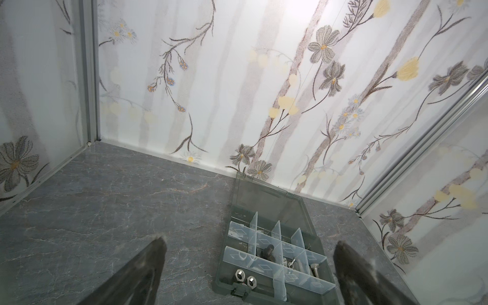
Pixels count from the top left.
<question>What planar move lines the claw up with the silver nut at pixel (239, 274), no forward motion?</question>
<answer>left: 0.8 inches, down: 13.2 inches</answer>
<question>The silver nut at pixel (239, 274): still ahead of the fingertips after they advance 4.5 inches in the direction they face?</question>
<answer>yes</answer>
